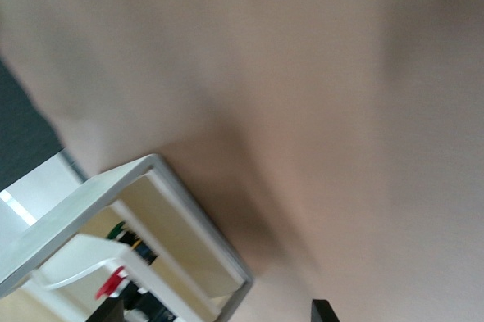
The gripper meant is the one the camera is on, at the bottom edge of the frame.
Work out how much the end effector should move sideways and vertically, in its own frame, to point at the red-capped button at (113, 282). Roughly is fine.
11 cm left, then 4 cm down

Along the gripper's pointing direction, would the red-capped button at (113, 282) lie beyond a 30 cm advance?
no

